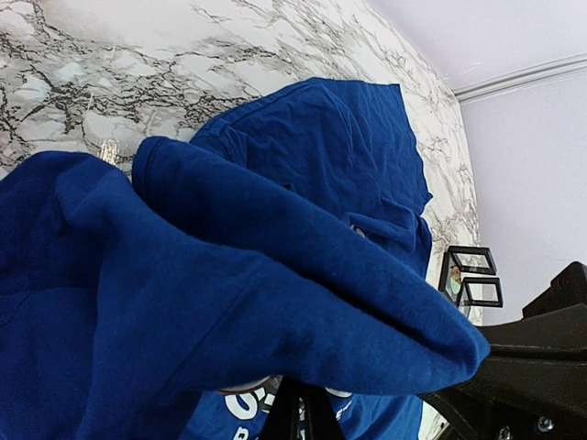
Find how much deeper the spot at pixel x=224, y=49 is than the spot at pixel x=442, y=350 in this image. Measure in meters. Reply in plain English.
How much farther the spot at pixel x=224, y=49 is than the spot at pixel x=442, y=350 from the camera: 0.126 m.
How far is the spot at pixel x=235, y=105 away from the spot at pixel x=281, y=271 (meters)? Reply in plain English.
distance from the spot at pixel x=235, y=105 to the spot at pixel x=281, y=271 is roughly 0.161 m
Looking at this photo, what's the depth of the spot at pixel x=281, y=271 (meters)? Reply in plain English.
The spot at pixel x=281, y=271 has a depth from the camera of 0.087 m.
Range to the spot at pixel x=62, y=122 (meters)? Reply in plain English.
The z-distance from the camera to the spot at pixel x=62, y=122 is 0.125 m.
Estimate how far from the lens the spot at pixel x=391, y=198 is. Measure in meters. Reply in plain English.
The spot at pixel x=391, y=198 has a depth from the camera of 0.329 m.
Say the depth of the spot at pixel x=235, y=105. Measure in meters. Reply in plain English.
The spot at pixel x=235, y=105 sits 0.207 m from the camera.
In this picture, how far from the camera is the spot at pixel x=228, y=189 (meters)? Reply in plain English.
The spot at pixel x=228, y=189 is at a depth of 0.103 m.
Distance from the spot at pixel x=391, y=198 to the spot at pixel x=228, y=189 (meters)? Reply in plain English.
The Euclidean distance from the spot at pixel x=228, y=189 to the spot at pixel x=391, y=198 measures 0.259 m.
